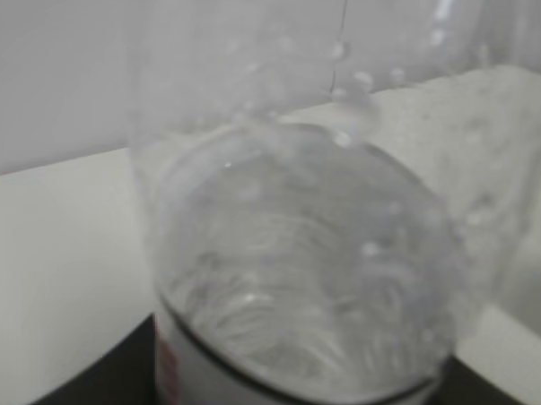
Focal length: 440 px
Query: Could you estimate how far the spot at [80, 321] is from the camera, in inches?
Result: 8.0 in
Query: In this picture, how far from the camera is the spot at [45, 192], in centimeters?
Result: 29.0 cm
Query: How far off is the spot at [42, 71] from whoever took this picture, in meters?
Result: 0.287 m
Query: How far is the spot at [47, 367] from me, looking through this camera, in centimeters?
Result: 18.3 cm
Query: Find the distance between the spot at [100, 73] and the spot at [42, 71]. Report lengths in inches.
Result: 1.5 in
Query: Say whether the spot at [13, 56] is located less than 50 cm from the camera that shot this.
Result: yep
